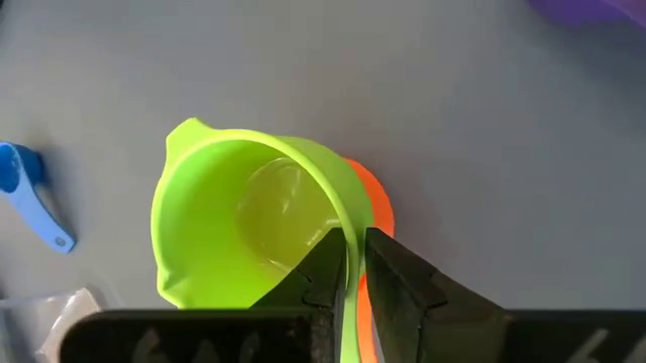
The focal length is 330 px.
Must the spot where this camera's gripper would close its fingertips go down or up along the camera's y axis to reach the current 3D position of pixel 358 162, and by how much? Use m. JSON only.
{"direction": "up", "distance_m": 0.033}

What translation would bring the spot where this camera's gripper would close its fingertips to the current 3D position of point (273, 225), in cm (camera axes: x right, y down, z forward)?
(-3.4, -0.1, 3.6)

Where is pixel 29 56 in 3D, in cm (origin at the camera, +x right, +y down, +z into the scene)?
(-30.2, -13.1, 33.1)

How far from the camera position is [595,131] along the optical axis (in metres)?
0.165

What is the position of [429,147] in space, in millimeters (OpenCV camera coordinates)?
(59, -22, 187)

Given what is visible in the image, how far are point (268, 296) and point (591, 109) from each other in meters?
0.188

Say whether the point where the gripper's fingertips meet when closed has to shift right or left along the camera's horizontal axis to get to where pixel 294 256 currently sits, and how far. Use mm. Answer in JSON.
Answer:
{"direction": "left", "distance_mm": 24}

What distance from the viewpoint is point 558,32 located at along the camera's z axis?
0.538 ft

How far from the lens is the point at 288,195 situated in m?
0.142

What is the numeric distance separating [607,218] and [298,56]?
19.6cm

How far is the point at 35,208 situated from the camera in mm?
311

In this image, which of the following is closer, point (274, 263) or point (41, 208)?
point (274, 263)

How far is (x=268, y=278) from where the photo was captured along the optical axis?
143 millimetres

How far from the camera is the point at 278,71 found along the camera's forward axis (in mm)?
217

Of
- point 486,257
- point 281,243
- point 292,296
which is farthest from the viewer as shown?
point 486,257

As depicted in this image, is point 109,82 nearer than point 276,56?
No

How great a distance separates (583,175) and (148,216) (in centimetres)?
30.2

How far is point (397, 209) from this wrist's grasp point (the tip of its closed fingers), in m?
0.093

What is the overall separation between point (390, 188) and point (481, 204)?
2.04 inches

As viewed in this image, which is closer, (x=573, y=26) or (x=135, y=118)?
(x=573, y=26)

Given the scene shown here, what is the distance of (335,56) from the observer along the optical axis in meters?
0.202

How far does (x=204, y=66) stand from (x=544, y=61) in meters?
0.218

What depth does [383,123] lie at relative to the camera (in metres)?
0.195

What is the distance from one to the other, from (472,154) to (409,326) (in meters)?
0.144

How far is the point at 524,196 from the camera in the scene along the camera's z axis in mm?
178

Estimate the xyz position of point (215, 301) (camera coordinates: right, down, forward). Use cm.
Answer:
(-4.3, 4.6, 12.8)

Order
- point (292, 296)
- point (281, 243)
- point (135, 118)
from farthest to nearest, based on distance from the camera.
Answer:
point (135, 118) → point (281, 243) → point (292, 296)
